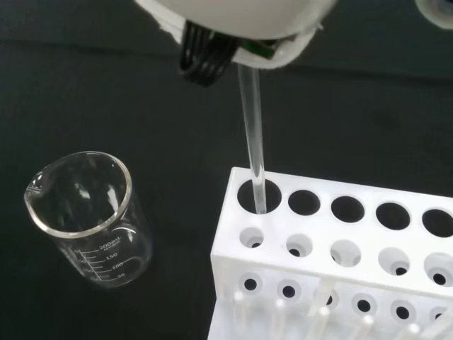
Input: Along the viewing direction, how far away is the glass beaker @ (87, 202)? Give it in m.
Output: 0.336 m
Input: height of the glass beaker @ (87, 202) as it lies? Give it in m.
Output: 0.096 m
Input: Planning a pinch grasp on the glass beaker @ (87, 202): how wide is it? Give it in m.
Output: 0.061 m
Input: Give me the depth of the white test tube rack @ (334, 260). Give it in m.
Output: 0.286 m
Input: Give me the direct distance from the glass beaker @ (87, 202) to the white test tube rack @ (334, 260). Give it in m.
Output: 0.189 m
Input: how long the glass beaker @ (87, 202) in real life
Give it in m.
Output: 0.111 m
